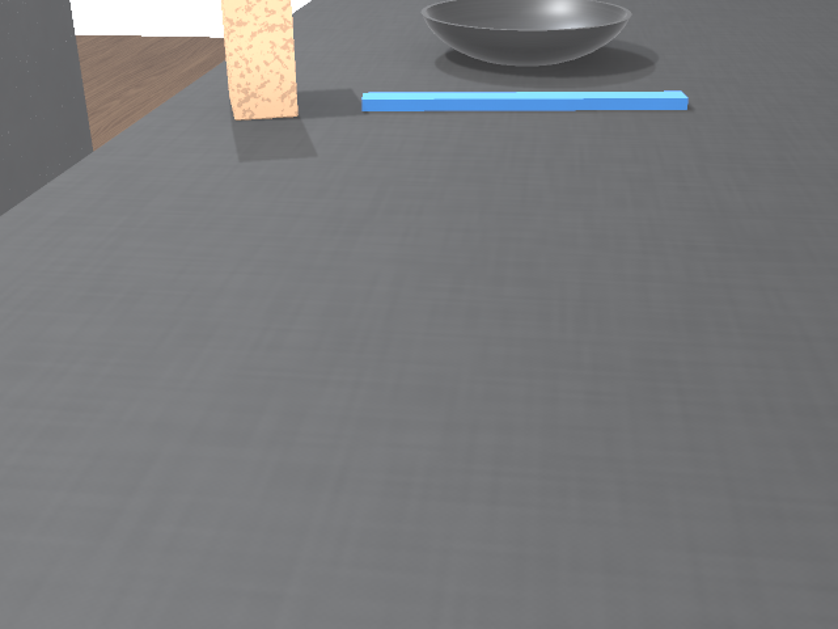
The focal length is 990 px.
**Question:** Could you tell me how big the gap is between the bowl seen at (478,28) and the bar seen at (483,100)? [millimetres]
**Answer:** ~63 mm.

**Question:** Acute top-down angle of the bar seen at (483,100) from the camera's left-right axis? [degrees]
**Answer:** ~0°.

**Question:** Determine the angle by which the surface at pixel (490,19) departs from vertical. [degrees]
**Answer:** ~46°.

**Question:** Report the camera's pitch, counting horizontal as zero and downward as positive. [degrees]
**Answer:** ~26°.

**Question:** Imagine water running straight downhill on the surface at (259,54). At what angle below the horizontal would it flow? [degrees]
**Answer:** ~90°.

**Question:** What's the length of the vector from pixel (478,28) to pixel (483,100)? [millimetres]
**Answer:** ~87 mm.

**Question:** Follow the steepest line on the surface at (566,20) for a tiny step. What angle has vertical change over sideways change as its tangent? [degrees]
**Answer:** ~44°.

